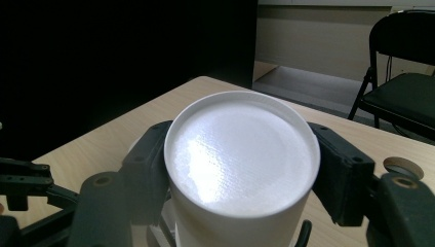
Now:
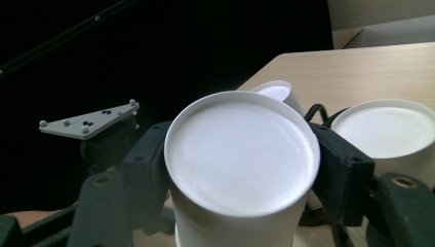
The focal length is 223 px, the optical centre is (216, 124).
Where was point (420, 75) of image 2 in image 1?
hidden
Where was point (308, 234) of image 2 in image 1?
out of view
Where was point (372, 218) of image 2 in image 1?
on the gripper
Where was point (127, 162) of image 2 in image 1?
on the gripper
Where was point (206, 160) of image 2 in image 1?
moved
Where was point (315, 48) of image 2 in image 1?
[238, 73]
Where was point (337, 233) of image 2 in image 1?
out of view
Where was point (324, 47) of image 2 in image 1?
[245, 74]
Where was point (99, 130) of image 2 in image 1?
out of view
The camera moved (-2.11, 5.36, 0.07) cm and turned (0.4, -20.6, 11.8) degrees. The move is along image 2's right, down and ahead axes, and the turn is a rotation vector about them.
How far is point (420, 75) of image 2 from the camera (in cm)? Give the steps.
Same point in image 1: hidden, so can't triangulate
Depth ≈ 34.7 cm
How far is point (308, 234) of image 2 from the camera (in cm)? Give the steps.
Same point in image 1: out of view, so can't triangulate
Depth ≈ 24.4 cm
